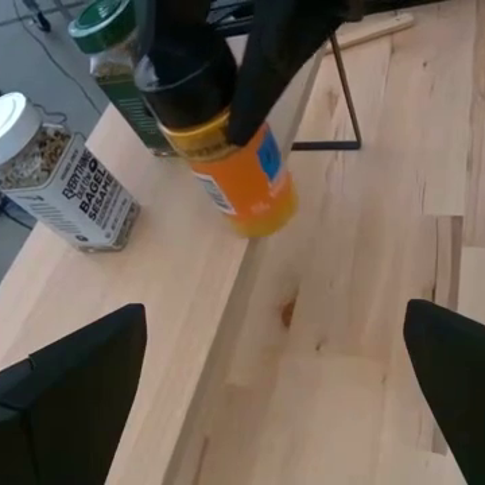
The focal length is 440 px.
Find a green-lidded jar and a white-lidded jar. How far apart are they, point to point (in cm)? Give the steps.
Green-lidded jar: pixel (101, 31), depth ≈ 25.1 cm
White-lidded jar: pixel (47, 173), depth ≈ 24.3 cm
Gap across the image ≈ 8.8 cm
Depth gap = 25.1 − 24.3 = 0.8 cm
Total distance = √(gap across the image² + depth gap²) = √(8.8² + 0.8²) = 8.8 cm
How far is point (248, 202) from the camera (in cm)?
23.3
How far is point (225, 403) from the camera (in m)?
0.371
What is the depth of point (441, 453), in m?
0.295
